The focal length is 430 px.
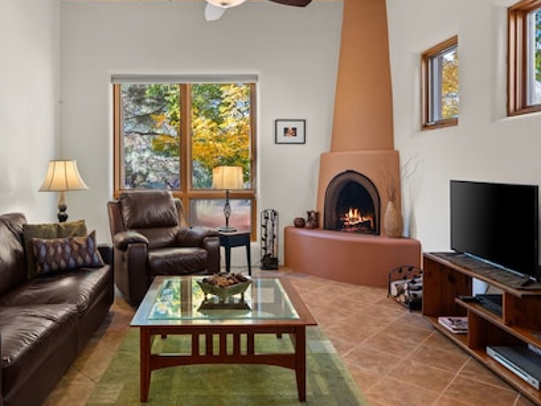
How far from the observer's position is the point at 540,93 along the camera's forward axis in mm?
3057

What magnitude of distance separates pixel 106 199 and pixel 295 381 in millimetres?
3526

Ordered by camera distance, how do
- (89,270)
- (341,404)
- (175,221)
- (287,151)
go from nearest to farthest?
(341,404) → (89,270) → (175,221) → (287,151)

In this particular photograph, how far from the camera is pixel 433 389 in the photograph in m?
2.59

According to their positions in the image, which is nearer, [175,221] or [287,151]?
[175,221]

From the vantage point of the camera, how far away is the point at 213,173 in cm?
489

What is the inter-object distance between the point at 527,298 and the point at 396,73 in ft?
9.64

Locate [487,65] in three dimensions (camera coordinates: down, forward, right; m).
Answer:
(-1.03, 3.36, 1.59)

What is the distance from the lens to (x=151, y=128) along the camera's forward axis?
17.4 ft

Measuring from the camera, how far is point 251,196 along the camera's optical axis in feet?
18.0

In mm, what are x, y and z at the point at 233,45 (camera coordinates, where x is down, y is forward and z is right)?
(-1944, 5137, -464)

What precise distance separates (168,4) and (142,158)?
6.32ft

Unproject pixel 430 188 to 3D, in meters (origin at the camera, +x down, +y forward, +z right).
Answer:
(-0.15, 4.27, 1.48)

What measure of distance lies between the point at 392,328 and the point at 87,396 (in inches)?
87.9

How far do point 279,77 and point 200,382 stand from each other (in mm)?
3833

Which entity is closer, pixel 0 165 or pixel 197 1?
pixel 0 165

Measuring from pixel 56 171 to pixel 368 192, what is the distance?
3.36 metres

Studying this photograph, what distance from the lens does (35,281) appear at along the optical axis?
2896 mm

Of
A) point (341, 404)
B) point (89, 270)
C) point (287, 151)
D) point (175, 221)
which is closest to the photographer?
point (341, 404)

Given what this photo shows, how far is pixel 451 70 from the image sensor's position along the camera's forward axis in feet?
13.5

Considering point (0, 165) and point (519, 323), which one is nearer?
point (519, 323)

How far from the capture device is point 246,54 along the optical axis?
204 inches

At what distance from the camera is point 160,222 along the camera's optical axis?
442cm
